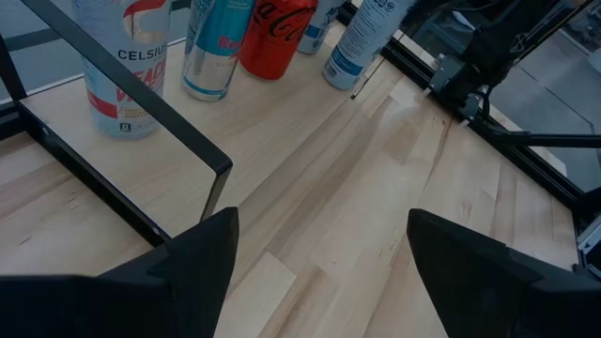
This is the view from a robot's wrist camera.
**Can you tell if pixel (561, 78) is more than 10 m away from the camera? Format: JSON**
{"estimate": false}

